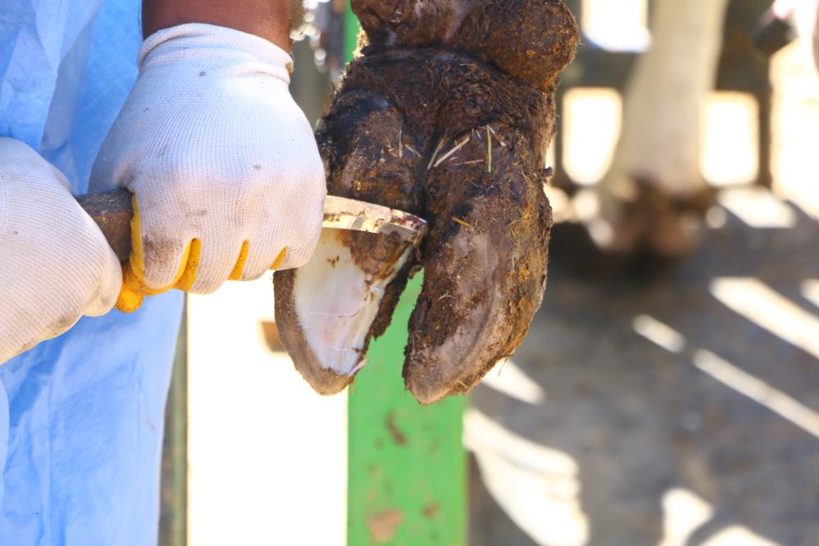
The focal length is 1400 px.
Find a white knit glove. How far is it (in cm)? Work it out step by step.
Pixel: (211, 164)
Opposite edges: (209, 292), (211, 26)
Size in the image = sqrt((211 - 209)**2 + (292 - 26)**2) = 266 px
True size ~ 13.7 cm
Distance from the camera = focal length * true size / size in the image = 1400 * 13.7 / 266 = 72.1 cm
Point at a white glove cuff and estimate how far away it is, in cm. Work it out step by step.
Pixel: (216, 47)
Opposite edges: (145, 39), (291, 57)
Size in the image = sqrt((291 - 145)**2 + (57 - 39)**2) = 147 px
True size ~ 7.9 cm
Distance from the camera = focal length * true size / size in the image = 1400 * 7.9 / 147 = 75.2 cm
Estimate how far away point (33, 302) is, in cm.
67.8
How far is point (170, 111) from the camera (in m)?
0.722
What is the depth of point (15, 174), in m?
0.682
